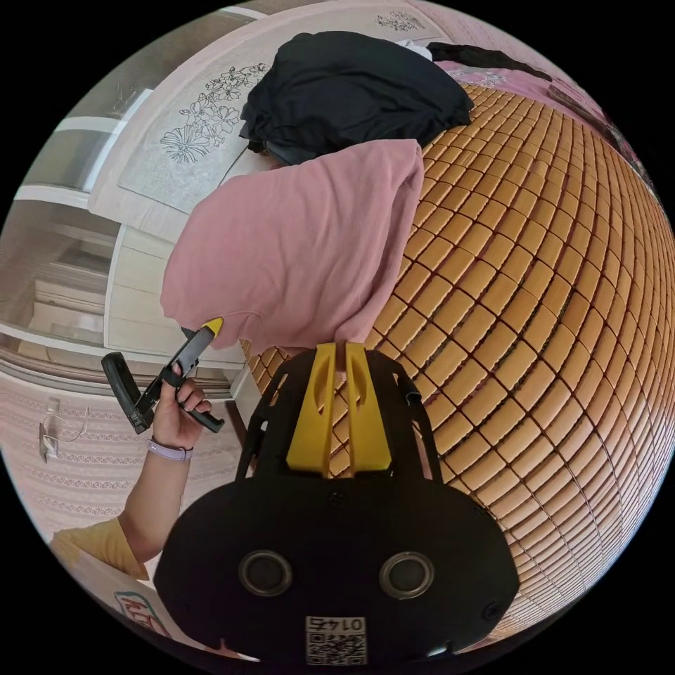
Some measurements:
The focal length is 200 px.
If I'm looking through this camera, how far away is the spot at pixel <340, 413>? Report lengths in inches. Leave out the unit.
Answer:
8.9
